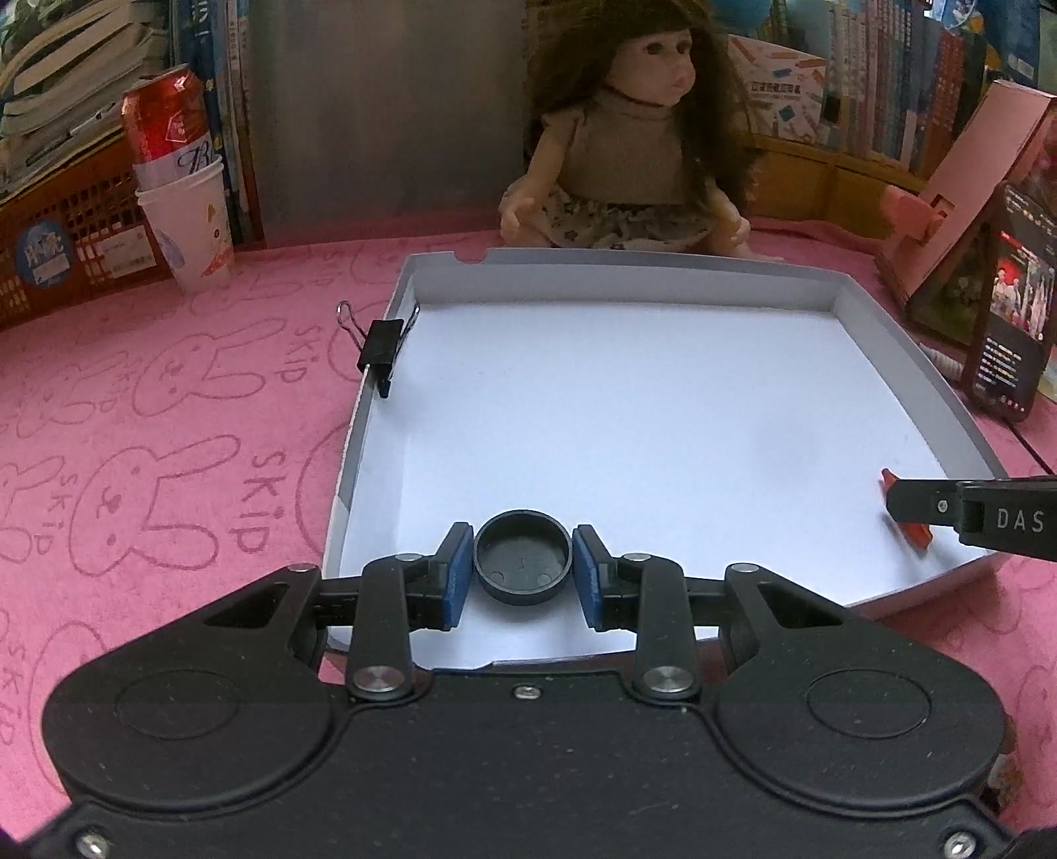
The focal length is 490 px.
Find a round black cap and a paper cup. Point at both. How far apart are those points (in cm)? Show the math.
Round black cap: at (524, 559), depth ≈ 16.1 cm
Paper cup: at (182, 186), depth ≈ 26.3 cm
Gap in the image plane ≈ 32.7 cm
Depth gap = 26.3 − 16.1 = 10.2 cm
Distance = √(gap in the image plane² + depth gap²) = √(32.7² + 10.2²) = 34.3 cm
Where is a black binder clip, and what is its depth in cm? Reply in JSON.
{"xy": [384, 347], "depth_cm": 20.7}
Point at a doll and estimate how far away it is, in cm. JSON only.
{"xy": [635, 126], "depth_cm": 29.8}
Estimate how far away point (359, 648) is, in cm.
6.7
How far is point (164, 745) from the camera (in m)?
0.037
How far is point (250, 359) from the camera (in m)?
0.259
